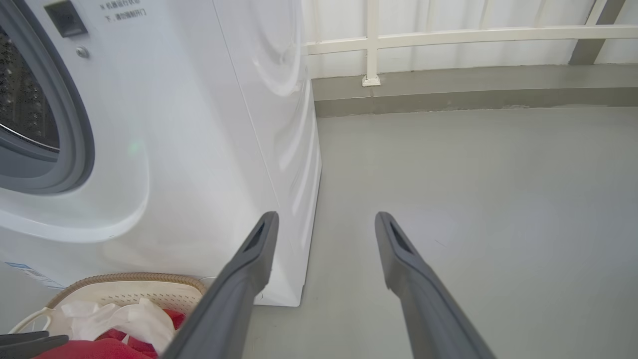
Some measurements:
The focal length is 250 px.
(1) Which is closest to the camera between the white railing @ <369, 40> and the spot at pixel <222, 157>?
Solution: Depth-wise, of the white railing @ <369, 40> and the spot at pixel <222, 157>, the nearer is the spot at pixel <222, 157>.
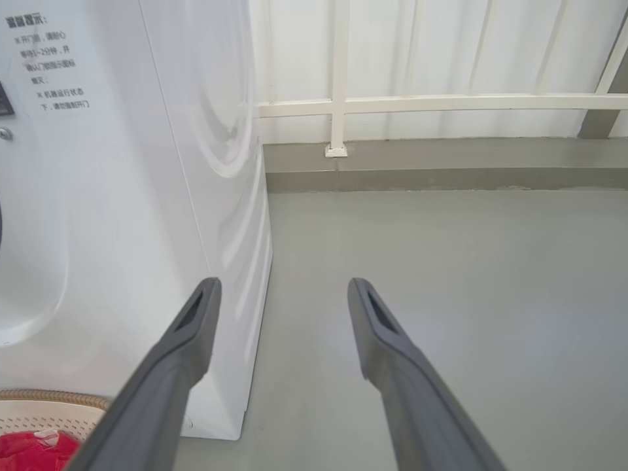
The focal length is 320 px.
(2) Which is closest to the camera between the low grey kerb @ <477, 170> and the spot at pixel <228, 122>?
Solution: Depth-wise, of the low grey kerb @ <477, 170> and the spot at pixel <228, 122>, the nearer is the spot at pixel <228, 122>.
